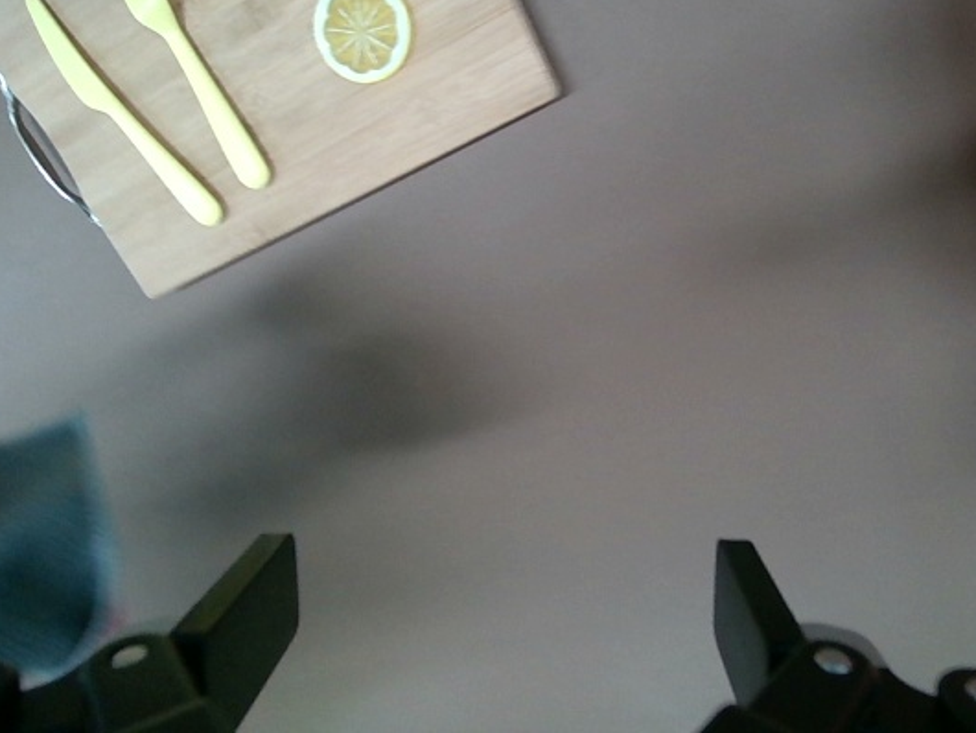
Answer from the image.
[request] I want to know the distance between the gripper fingertips and the cloth @ (30, 549). [millimeters] Answer in JSON.
[reply] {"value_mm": 236}
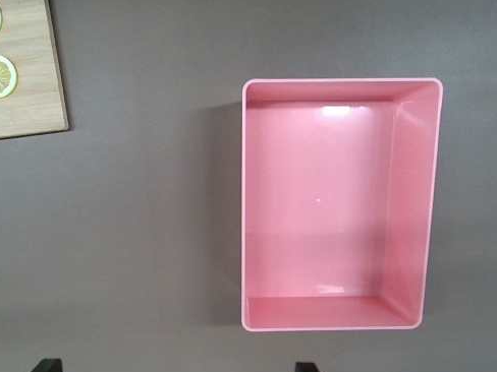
[request] I want to know the distance between the gripper fingertips and the bin @ (427, 205). [millimeters] Answer in JSON.
[reply] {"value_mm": 450}
